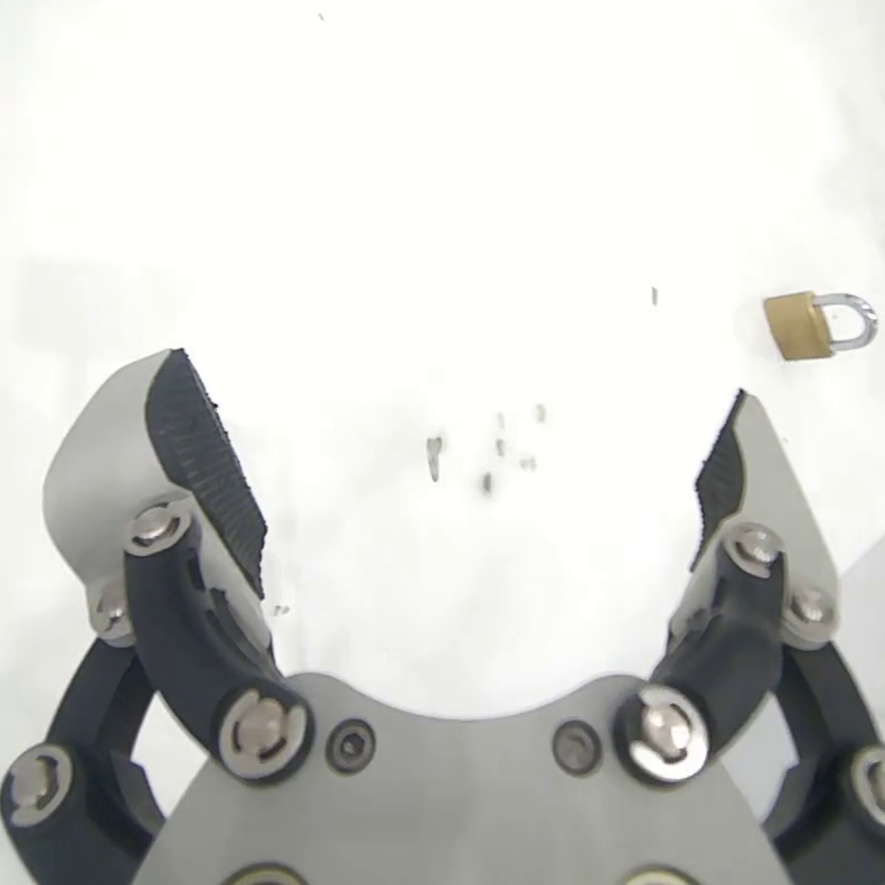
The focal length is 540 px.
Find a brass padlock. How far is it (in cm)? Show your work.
Position in the image: (798, 318)
Opposite edges: (818, 295), (827, 357)
Apparent size = √((827 − 818)² + (357 − 295)²) = 63 px
Actual size ≈ 4.0 cm
Depth = focal length × actual size ÷ apparent size = 540 × 4.0 ÷ 63 = 34.3 cm
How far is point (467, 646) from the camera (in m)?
0.262
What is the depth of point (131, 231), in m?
0.213
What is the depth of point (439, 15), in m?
0.271
